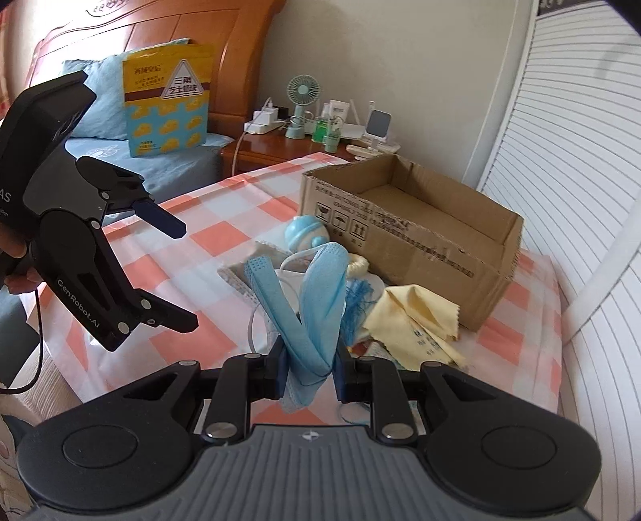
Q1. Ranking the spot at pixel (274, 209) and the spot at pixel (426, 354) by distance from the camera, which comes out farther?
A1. The spot at pixel (274, 209), by depth.

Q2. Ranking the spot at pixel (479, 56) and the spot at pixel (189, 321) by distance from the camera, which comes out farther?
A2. The spot at pixel (479, 56), by depth.

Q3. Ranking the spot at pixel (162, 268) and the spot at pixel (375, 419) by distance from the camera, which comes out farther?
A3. The spot at pixel (162, 268), by depth.

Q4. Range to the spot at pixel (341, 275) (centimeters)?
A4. It's roughly 15.5 cm from the lens.

